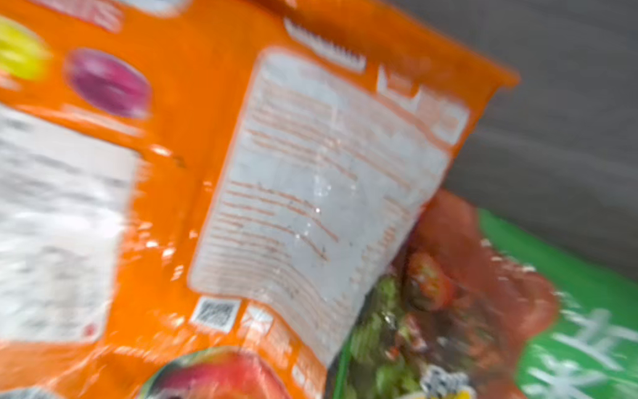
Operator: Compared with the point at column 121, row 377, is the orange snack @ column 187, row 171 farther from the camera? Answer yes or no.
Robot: no
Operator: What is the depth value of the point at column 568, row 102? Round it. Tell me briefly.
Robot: Approximately 13 cm.
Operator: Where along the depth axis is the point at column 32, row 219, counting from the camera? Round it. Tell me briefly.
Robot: Roughly 9 cm from the viewpoint.
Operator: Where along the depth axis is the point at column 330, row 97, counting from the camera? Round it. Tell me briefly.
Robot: Somewhere near 10 cm.
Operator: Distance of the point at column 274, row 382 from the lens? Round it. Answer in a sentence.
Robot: It's roughly 12 cm from the lens.
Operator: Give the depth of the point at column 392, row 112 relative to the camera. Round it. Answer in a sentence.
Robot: The camera is 10 cm from the point at column 392, row 112.
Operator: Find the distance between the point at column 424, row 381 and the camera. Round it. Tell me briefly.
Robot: Depth: 12 cm.
